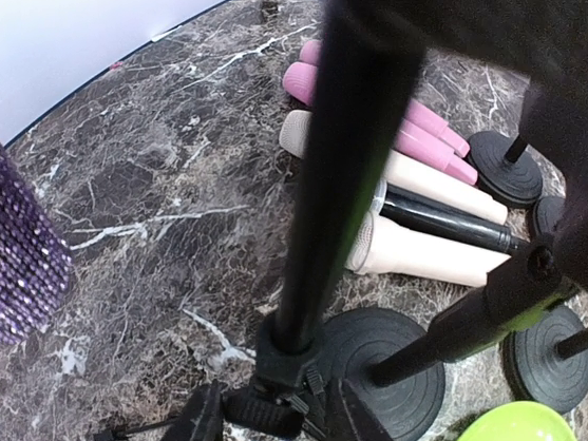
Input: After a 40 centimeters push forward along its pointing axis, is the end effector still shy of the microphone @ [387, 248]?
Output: no
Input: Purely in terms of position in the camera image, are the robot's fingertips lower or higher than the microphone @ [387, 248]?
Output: lower
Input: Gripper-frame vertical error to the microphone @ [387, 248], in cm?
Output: down 4.4
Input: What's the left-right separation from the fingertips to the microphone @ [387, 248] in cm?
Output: right 8.4
